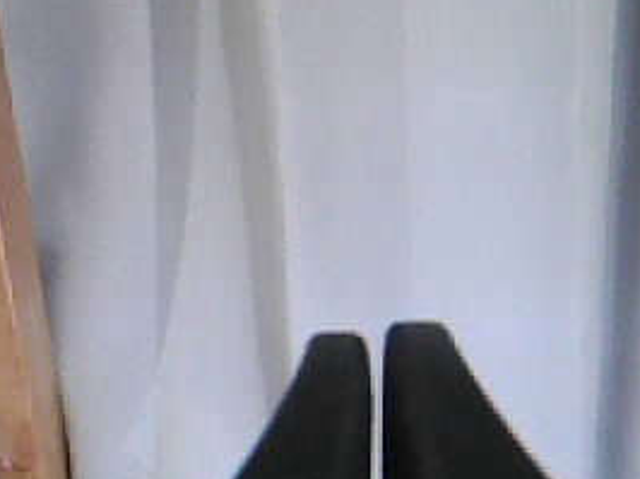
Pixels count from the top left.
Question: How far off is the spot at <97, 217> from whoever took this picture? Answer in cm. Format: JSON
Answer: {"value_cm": 86.5}

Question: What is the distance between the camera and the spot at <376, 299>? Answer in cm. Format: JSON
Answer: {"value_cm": 86.7}

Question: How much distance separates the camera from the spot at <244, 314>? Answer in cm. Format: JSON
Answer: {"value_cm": 87.5}

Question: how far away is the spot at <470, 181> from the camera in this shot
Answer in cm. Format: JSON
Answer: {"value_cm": 83.8}

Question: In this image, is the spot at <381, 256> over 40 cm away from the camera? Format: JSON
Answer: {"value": true}

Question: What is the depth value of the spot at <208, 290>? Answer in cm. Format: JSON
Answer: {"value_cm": 88.0}

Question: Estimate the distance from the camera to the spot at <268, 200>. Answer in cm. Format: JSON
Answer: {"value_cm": 79.7}

